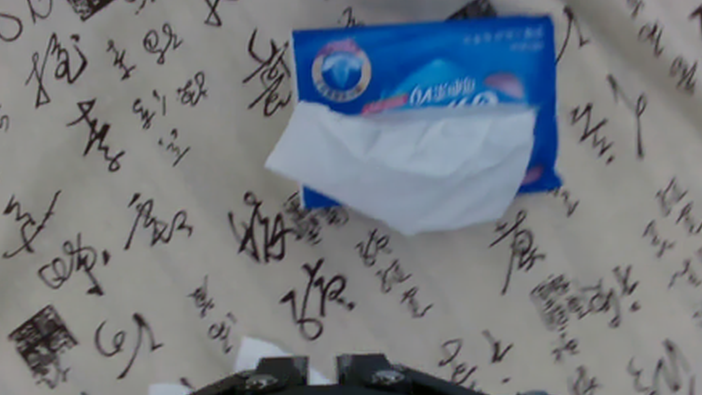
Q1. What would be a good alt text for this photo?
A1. A robot gripper faces an opened tissue pack lying on a pale cloth covered in black calligraphy.

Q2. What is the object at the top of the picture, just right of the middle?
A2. It is a blue pack of tissues with a white tissue sticking out.

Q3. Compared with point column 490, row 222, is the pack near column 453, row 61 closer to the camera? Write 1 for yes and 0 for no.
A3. 1

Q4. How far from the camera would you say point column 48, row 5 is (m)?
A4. Along the camera's viewing axis, point column 48, row 5 is 0.394 meters out.

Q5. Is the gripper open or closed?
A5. Nearly closed, with a small gap

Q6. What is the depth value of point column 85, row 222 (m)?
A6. Point column 85, row 222 lies at roughly 0.408 meters from the camera.

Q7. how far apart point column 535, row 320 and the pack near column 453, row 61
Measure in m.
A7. The segment joining point column 535, row 320 and the pack near column 453, row 61 has a length of 0.163 meters.

